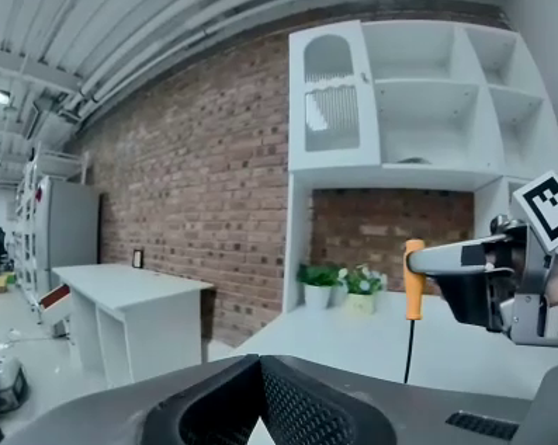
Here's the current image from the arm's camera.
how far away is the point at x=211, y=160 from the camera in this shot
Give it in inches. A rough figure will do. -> Around 50 inches.
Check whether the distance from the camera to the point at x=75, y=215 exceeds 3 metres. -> no
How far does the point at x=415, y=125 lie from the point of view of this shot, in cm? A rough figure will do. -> Roughly 83 centimetres.
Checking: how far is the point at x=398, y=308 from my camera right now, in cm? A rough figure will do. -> Maybe 76 centimetres.
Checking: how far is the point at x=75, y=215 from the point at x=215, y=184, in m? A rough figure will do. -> About 1.52 metres, straight-line.
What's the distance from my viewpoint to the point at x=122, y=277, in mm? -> 1112 millimetres.
